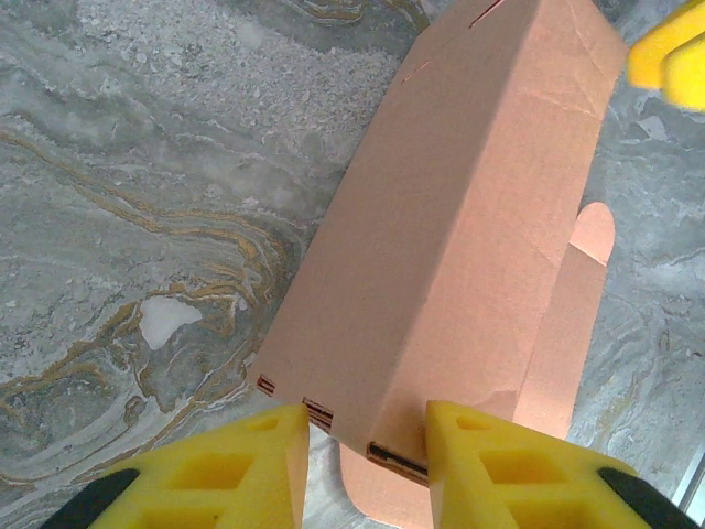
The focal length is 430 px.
The distance from the camera to the yellow block at column 672, row 55 is thirteen centimetres.
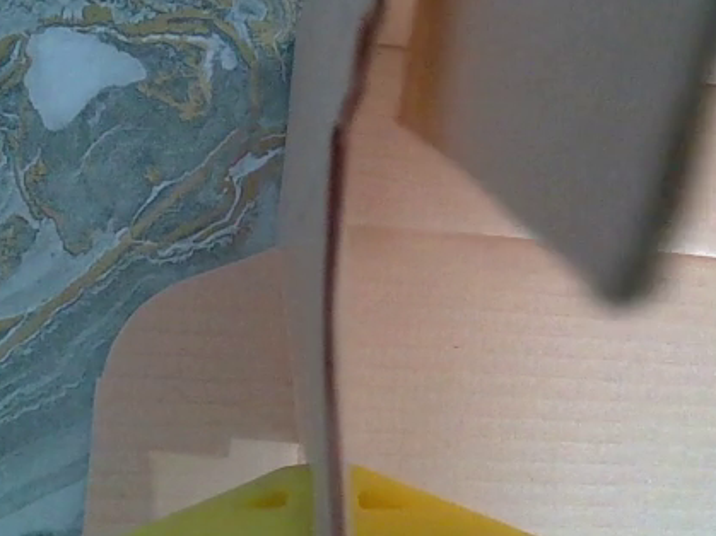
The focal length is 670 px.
The distance from the camera to the paper box at column 576, row 405 is fourteen centimetres.
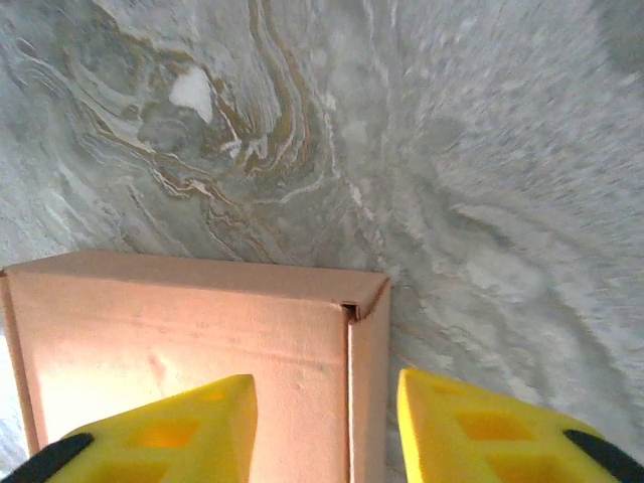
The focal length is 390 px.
The distance from the camera to the box at column 181, row 322 is thirteen centimetres.
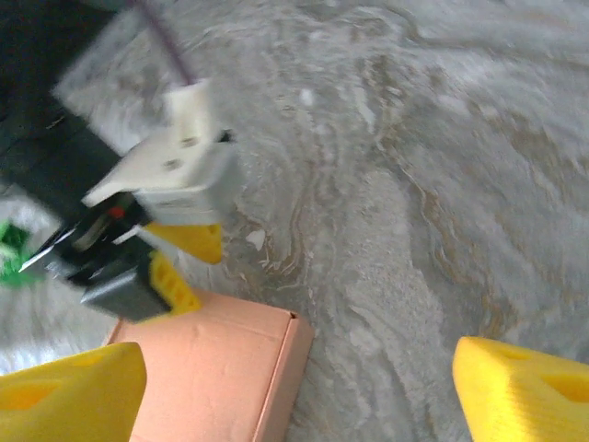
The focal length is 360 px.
The distance from the camera to the box at column 222, row 369 is twenty-four centimetres.
